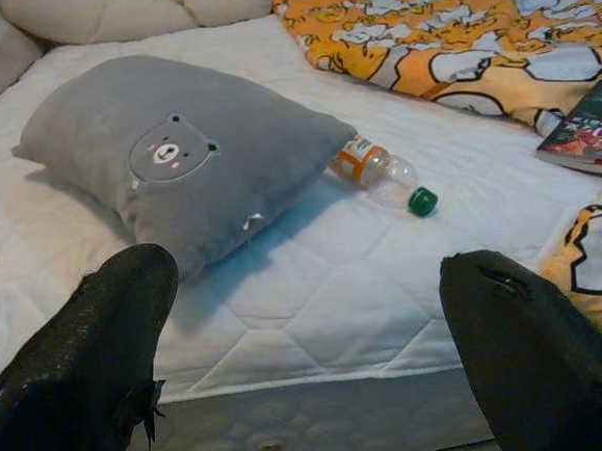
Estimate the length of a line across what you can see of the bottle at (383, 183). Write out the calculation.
True size ≈ 6.0 cm
Edges: (371, 199), (403, 159)
Apparent size = √((403 - 371)² + (199 - 159)²) = 51 px
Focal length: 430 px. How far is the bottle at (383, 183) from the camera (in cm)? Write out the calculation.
Distance = focal length × true size / apparent size = 430 × 6.0 / 51 = 50.6 cm
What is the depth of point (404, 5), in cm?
119.8
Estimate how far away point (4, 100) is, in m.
0.95
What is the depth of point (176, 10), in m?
1.25
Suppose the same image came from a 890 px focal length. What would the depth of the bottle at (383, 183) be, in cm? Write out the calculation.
Distance = focal length × true size / apparent size = 890 × 6.0 / 51 = 104.7 cm
